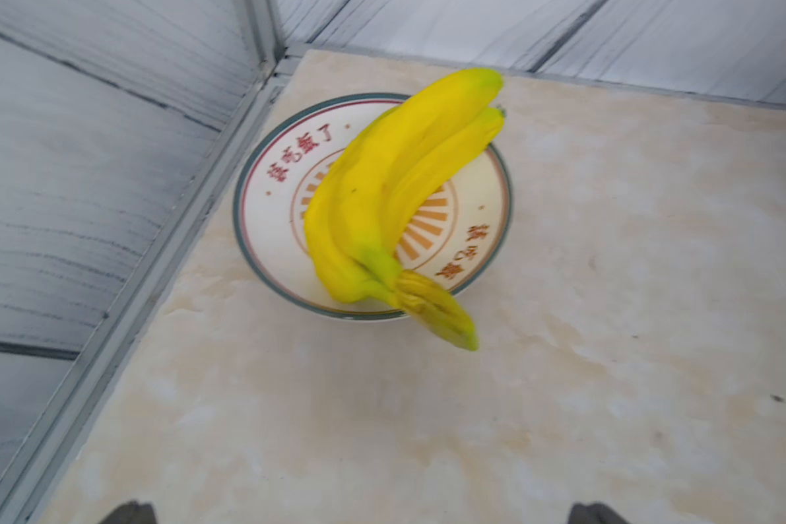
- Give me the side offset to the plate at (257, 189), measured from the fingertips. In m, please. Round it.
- 0.07 m left
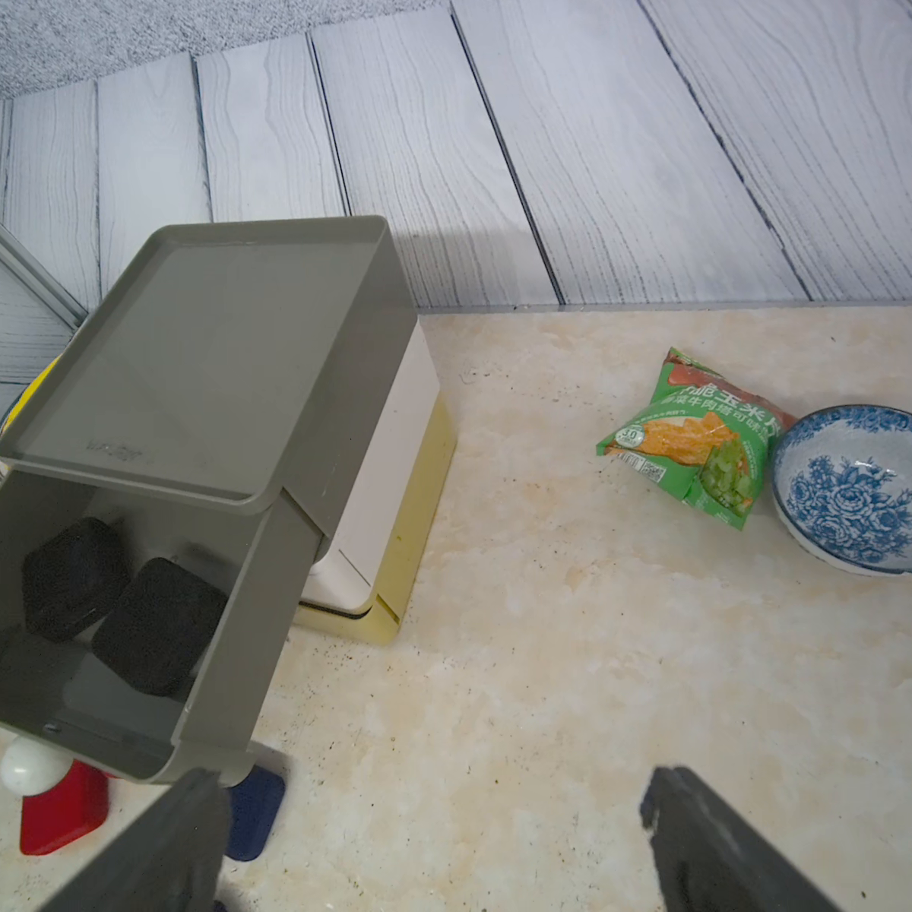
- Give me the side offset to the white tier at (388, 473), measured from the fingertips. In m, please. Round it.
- 0.04 m left
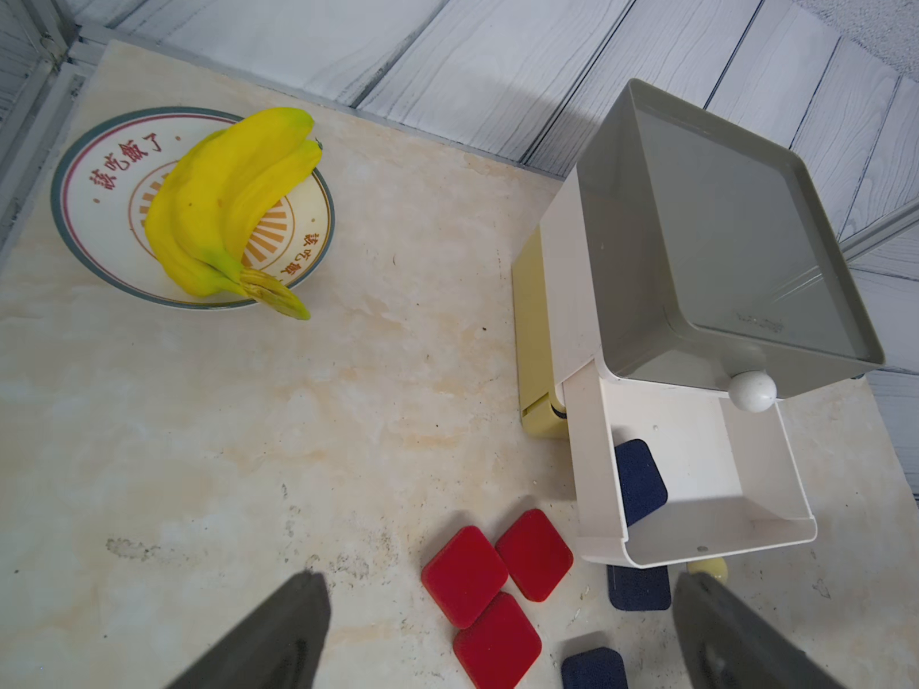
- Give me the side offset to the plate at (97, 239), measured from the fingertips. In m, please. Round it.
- 0.31 m left
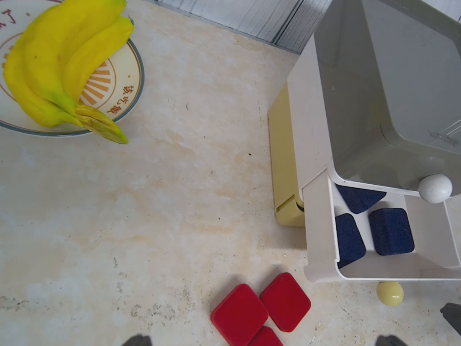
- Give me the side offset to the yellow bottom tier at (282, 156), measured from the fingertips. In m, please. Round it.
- 0.04 m right
